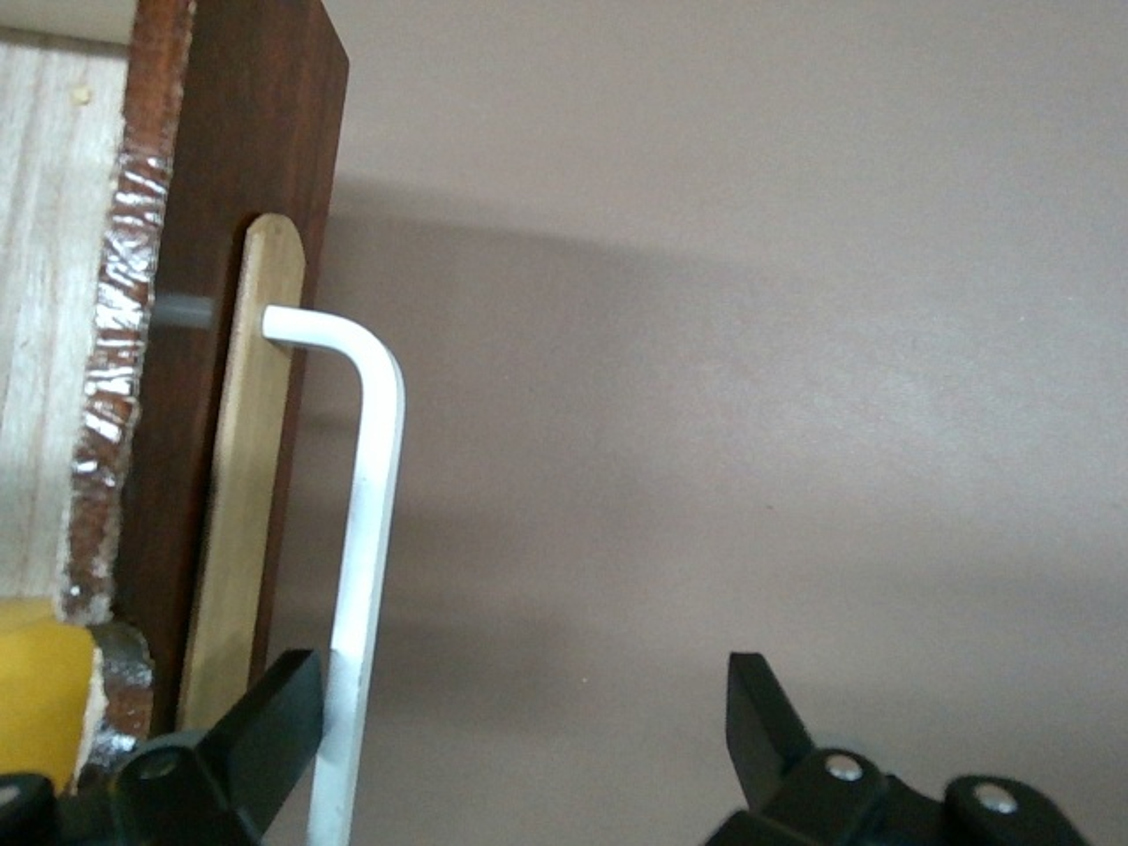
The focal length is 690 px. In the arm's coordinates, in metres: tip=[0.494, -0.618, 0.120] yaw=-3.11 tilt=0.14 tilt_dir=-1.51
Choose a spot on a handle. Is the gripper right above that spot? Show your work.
Handle: pixel (372, 513)
Going straight down, the gripper lands at: (547, 592)
Offset right in the picture ≈ -0.031 m
Offset up in the picture ≈ 0.044 m
Picture right, in the arm's axes = (cos(yaw), sin(yaw)) = (cos(-3.11), sin(-3.11)) = (-1.000, -0.032)
Picture up, in the arm's axes = (-sin(yaw), cos(yaw)) = (0.032, -1.000)
Move = offset right × picture right + offset up × picture up = -0.031 × (-1.000, -0.032) + 0.044 × (0.032, -1.000) = (0.032, -0.043) m
New position = tip + move = (0.494, -0.618) + (0.032, -0.043) = (0.526, -0.661) m
Distance to move = √(0.032² + (-0.043)²) = 0.054 m
Lined up (within 0.02 m)? 0.054 ≥ 0.02, so no
